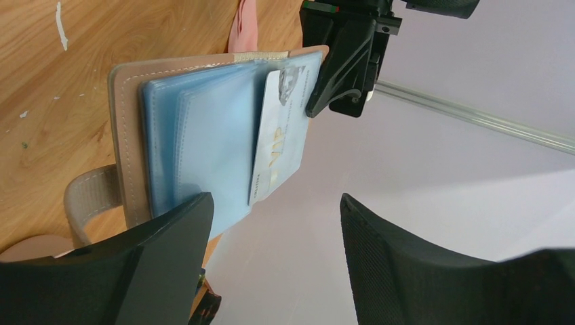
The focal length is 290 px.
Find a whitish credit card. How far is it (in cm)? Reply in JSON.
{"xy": [290, 82], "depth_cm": 17.2}
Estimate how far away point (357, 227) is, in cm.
10.6
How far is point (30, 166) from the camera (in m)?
0.235
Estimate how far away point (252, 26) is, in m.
0.478
